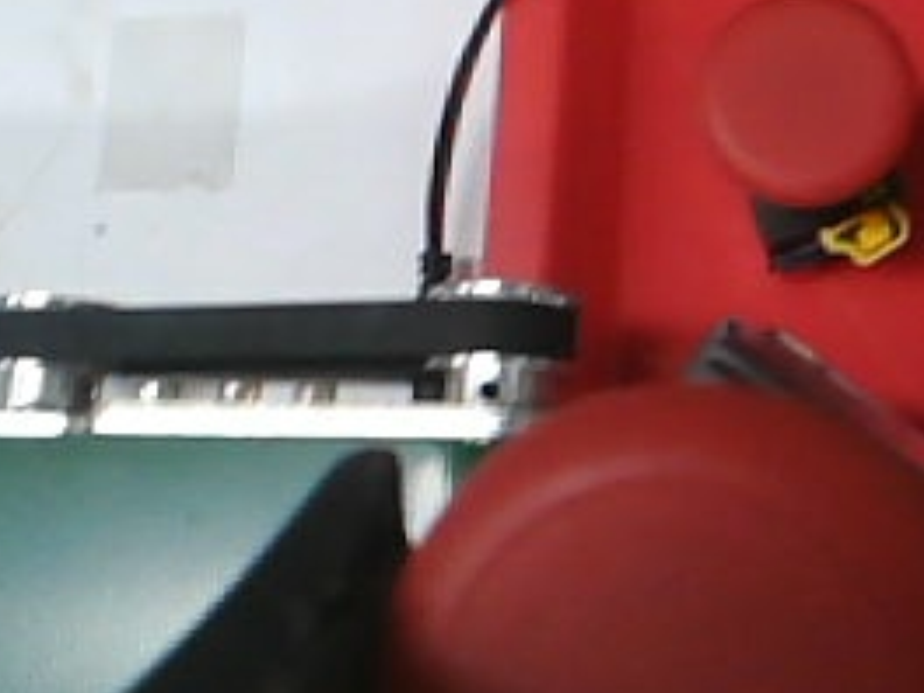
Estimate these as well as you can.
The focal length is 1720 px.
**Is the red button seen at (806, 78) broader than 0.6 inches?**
Yes

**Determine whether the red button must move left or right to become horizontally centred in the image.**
Left

